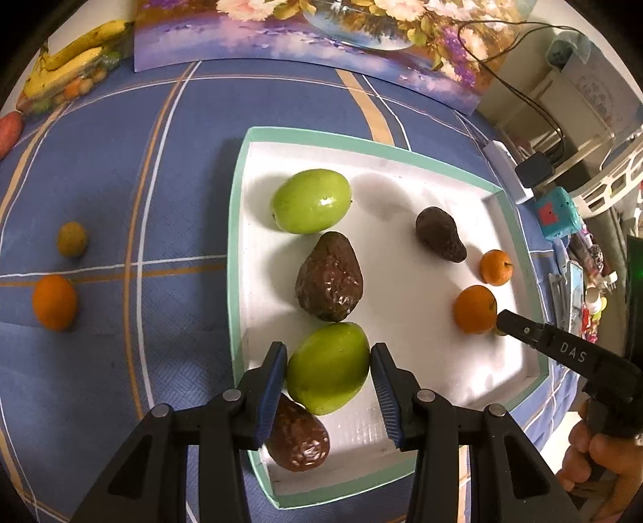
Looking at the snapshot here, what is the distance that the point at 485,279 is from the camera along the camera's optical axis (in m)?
0.199

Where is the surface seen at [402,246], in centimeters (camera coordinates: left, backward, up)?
(-6.0, -18.3, 2.8)

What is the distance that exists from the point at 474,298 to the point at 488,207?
168 millimetres

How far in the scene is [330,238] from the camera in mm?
142

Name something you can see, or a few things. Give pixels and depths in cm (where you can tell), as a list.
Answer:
- green fruit (328,368): 10.4 cm
- dark avocado (299,441): 9.7 cm
- small yellow-green fruit (72,239)

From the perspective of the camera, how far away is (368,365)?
11.5 centimetres

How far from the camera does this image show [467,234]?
0.712 feet

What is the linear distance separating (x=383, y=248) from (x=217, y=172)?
135 millimetres

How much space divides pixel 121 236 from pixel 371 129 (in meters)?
0.239

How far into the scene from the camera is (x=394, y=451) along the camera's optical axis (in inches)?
5.35

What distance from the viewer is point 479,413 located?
0.066 meters

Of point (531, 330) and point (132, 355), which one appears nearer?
point (132, 355)

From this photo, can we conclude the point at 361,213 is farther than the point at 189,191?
Yes

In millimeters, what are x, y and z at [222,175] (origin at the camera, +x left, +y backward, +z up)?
(74, -155, 77)

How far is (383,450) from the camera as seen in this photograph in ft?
0.439

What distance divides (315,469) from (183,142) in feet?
0.829

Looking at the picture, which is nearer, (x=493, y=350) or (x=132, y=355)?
(x=132, y=355)

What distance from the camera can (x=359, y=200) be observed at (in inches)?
7.19
